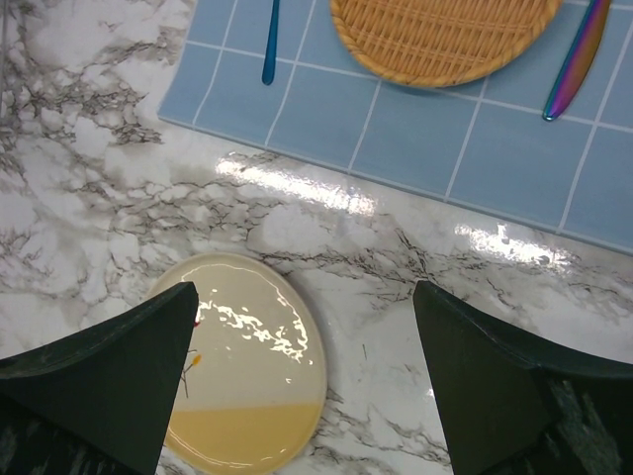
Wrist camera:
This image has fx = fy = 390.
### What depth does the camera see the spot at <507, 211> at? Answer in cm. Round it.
29 centimetres, roughly.

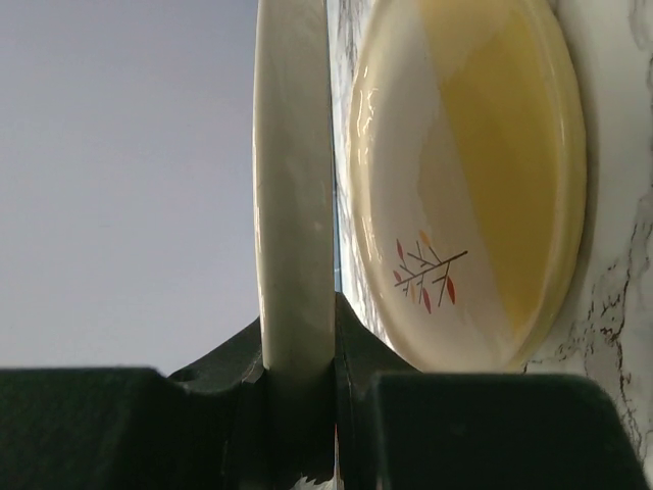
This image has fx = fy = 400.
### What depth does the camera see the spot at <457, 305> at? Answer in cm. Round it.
19 centimetres, roughly.

